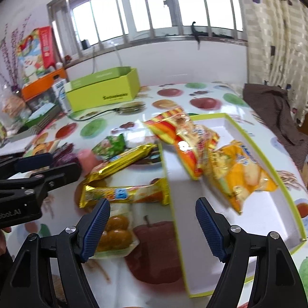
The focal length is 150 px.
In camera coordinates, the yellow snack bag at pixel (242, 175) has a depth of 13.6 cm.
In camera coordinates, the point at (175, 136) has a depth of 19.8 cm.
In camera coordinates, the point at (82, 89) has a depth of 45.4 cm.
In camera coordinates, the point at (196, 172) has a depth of 19.3 cm.
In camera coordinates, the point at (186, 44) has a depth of 54.6 cm.
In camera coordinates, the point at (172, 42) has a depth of 54.7 cm.
